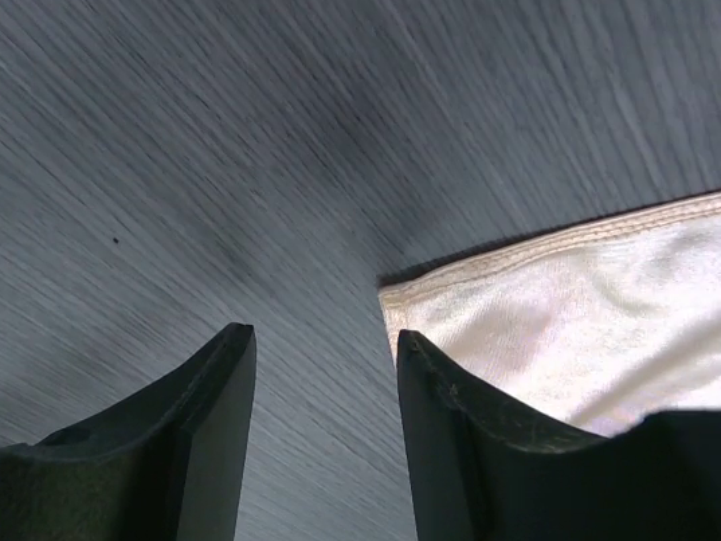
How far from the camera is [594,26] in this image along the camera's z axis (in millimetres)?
122

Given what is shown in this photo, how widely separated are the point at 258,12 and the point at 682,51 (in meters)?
0.100

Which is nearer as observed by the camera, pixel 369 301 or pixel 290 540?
pixel 369 301

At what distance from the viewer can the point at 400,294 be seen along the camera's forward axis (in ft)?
0.541

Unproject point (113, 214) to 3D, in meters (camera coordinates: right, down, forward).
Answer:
(-0.068, -0.015, 0.141)

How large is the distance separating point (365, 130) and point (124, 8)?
6.1cm

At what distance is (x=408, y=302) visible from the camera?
167mm

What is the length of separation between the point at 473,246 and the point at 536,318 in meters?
0.038

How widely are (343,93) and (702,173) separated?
0.333 ft

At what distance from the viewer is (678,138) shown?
0.463 feet

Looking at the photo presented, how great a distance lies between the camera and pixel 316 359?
0.589 ft

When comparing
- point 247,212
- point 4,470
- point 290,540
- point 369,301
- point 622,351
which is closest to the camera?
point 4,470

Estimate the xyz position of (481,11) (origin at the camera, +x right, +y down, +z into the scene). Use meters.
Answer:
(0.027, -0.058, 0.119)

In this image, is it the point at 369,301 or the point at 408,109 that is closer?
the point at 408,109

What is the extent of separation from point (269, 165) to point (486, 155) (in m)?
0.057

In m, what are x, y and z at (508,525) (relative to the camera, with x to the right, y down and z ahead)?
(0.017, 0.029, 0.061)

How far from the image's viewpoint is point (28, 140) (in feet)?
0.415

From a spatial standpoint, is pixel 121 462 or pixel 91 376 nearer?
pixel 121 462

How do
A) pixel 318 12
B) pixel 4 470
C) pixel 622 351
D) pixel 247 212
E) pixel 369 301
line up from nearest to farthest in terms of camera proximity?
pixel 4 470 < pixel 318 12 < pixel 247 212 < pixel 369 301 < pixel 622 351

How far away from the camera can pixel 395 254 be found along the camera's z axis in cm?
15.6

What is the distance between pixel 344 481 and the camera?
0.224m

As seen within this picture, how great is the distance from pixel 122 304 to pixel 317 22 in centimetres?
10.1

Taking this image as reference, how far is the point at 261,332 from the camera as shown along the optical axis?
0.171m
